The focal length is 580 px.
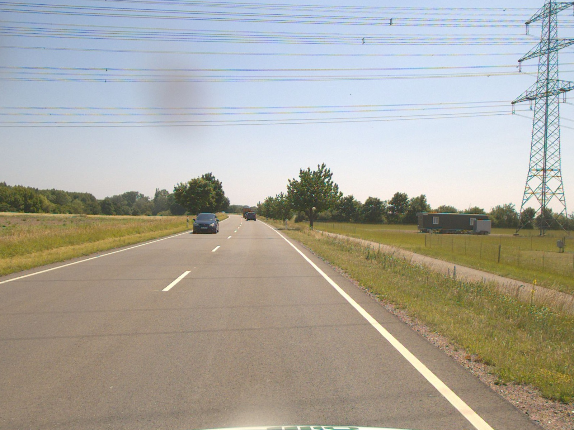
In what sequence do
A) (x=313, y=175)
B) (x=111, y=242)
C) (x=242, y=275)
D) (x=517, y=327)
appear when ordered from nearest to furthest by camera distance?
(x=517, y=327) < (x=242, y=275) < (x=111, y=242) < (x=313, y=175)

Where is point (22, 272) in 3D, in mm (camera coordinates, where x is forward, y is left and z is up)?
(14631, 6707, -1391)

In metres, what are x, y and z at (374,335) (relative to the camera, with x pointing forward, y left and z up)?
(7.37, -1.11, -1.46)

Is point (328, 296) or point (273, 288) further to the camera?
point (273, 288)

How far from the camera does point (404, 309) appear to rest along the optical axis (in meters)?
9.72

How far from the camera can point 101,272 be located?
14.5 meters

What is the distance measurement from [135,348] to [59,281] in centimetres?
711

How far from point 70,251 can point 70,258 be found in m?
2.36

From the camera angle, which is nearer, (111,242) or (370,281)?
(370,281)

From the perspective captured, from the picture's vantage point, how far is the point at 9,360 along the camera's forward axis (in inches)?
232

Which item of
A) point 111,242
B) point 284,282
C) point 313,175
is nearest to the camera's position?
point 284,282

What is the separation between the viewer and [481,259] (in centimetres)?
3539

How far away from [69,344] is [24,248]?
14.7 meters

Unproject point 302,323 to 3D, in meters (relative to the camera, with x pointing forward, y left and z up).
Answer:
(8.05, -0.22, -1.44)

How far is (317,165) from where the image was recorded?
58.9 meters

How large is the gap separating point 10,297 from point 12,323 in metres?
2.71

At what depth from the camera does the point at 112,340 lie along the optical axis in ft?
22.8

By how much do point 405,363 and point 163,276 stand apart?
9.10 metres

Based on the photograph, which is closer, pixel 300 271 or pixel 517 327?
pixel 517 327

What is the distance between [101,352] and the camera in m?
6.40

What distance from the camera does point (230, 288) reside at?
468 inches

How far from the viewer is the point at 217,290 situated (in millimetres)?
11432

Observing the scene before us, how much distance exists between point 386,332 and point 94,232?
23.9 metres
